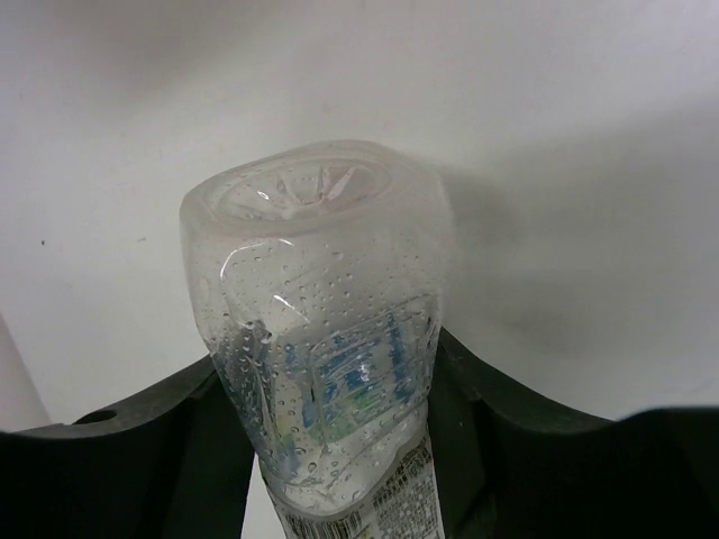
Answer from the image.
Prompt: Which of point (42, 183) and point (593, 171) is at the greater distance from the camera?
Response: Point (42, 183).

Prompt: nearer the camera? point (495, 194) or point (34, 261)
Response: Point (495, 194).

Prompt: Let me know the depth of point (608, 112). (in millimeters)
Response: 114 mm.

Prompt: How far does point (656, 391) lie from the point of view of this shot? (in millimeters)
Response: 131 mm.

Prompt: How far is point (387, 408) from where the picture was taken? (in millimeters)
Response: 116 mm.

Prompt: Distance, point (34, 261) to point (495, 194)? (in millimeters)
Response: 427 mm.

